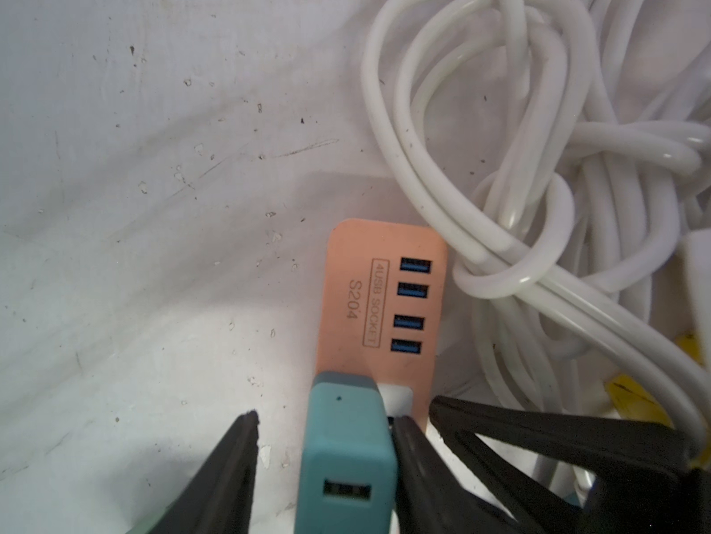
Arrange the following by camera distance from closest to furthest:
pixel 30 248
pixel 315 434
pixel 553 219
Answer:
1. pixel 315 434
2. pixel 553 219
3. pixel 30 248

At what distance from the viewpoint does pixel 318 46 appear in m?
0.141

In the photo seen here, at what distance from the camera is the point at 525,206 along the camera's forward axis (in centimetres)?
10.6

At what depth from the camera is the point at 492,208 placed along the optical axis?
0.356 ft

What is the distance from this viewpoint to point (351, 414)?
0.094 m

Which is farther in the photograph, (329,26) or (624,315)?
(329,26)

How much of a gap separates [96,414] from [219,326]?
0.080 meters

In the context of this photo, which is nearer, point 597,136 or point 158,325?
point 597,136

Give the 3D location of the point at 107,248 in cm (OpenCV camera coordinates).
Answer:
(-12.5, -0.9, 14.0)

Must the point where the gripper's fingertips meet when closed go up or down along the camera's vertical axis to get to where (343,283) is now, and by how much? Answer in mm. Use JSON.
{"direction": "up", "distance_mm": 43}

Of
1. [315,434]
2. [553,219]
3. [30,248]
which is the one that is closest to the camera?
[315,434]

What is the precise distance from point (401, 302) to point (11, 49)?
0.218 metres

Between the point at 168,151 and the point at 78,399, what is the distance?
130mm

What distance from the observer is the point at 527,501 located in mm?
130

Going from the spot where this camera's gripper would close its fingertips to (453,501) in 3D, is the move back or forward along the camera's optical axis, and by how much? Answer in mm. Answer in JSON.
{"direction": "back", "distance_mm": 28}

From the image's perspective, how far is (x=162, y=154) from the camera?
139mm

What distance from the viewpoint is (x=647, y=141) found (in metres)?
0.112

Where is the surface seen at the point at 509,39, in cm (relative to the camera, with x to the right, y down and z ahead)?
(5.6, -7.9, 11.5)

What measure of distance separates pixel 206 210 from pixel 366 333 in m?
0.096

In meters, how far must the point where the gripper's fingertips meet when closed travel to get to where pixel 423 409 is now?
0.048

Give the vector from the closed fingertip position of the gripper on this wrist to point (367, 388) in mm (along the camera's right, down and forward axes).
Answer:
(12, -8, 13)

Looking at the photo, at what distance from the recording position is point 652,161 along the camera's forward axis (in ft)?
0.376

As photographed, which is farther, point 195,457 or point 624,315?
point 195,457

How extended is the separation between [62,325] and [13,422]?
0.057 m

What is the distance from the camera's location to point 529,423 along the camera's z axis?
119mm

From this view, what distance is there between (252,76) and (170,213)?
7.4 centimetres

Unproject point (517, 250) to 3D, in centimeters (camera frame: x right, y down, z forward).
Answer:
(5.3, -0.5, 10.4)
